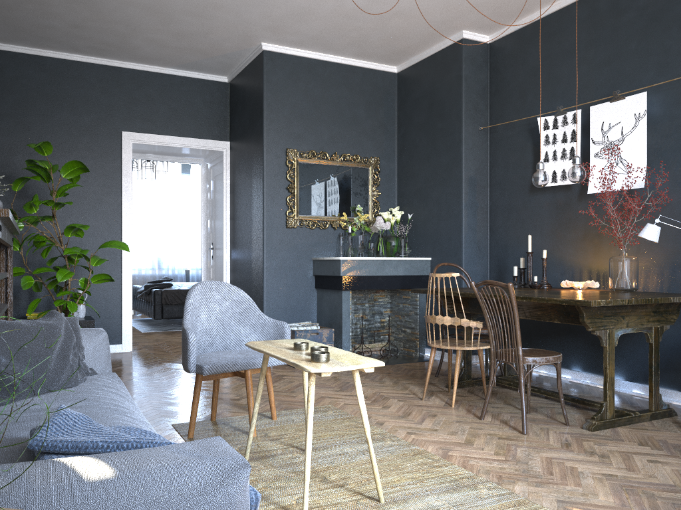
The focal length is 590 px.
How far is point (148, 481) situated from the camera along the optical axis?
0.89 meters

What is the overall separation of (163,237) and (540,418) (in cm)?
860

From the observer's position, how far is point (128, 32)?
17.4 feet

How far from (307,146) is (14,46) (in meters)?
2.94

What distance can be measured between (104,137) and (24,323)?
169 inches

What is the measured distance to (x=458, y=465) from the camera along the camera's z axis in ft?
8.71

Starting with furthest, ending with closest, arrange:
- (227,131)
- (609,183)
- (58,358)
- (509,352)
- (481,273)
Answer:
(227,131) → (481,273) → (609,183) → (509,352) → (58,358)

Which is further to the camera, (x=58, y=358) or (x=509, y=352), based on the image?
(x=509, y=352)

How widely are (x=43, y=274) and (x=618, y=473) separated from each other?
528 cm

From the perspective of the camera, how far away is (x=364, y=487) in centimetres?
238

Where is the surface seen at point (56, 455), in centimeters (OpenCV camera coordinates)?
(-65, 44, 136)

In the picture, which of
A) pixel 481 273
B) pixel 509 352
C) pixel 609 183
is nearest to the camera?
pixel 509 352

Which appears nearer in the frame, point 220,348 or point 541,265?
point 220,348

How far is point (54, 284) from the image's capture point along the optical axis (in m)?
4.95

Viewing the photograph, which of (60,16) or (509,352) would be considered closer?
(509,352)

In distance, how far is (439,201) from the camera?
5.62 metres

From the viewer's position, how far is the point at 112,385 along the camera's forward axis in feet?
8.28

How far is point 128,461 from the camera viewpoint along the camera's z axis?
0.93 m

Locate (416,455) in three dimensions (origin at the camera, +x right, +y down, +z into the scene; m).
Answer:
(0.36, 0.90, 2.78)

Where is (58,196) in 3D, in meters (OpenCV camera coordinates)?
(-2.31, -0.55, 4.83)

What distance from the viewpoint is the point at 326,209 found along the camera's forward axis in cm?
589

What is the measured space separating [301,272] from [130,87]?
266 cm

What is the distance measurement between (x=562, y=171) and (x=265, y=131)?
2.71m
